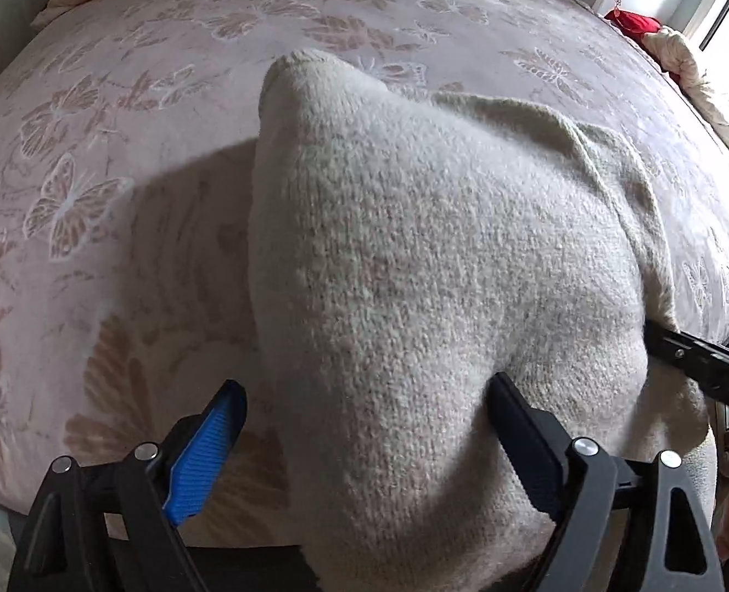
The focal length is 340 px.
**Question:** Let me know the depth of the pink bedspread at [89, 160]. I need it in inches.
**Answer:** 7.1

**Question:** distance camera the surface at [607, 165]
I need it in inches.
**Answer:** 6.3

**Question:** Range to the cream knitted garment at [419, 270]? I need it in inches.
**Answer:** 4.1

